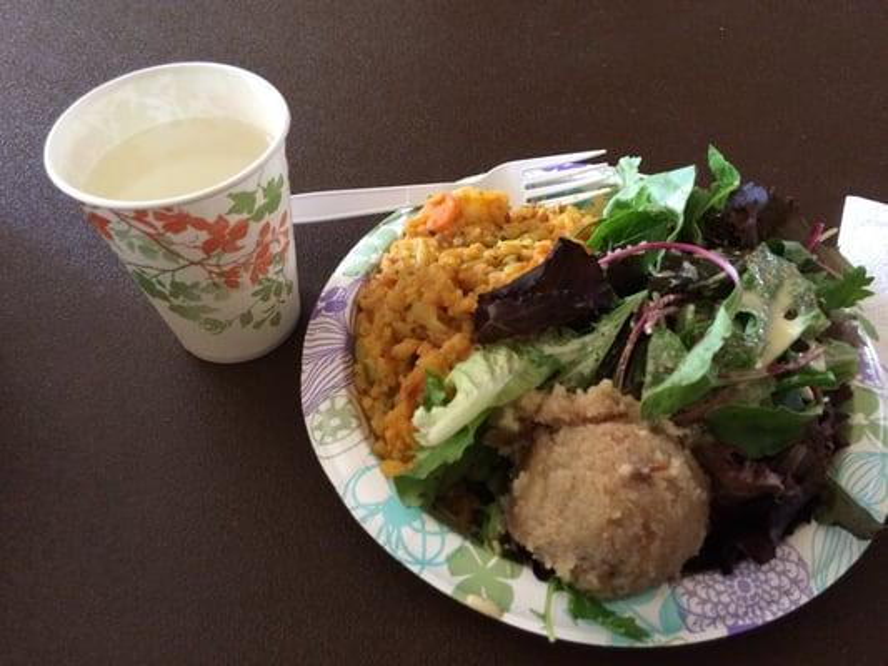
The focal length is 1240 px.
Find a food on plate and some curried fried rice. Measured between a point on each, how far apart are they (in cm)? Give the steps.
Food on plate: pixel (615, 377), depth ~ 39.2 cm
Curried fried rice: pixel (439, 298), depth ~ 41.0 cm
Difference in the image plane ~ 6.1 cm
Depth difference = 41.0 - 39.2 = 1.8 cm
Total distance = sqrt(difference in the image plane**2 + depth difference**2) = sqrt(6.1**2 + 1.8**2) = 6.4 cm
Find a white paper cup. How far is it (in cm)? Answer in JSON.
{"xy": [204, 228], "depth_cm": 38.8}
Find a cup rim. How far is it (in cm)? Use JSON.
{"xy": [169, 198], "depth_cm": 38.4}
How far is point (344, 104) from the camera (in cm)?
56.1
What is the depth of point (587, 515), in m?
0.358
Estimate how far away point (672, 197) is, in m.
0.429
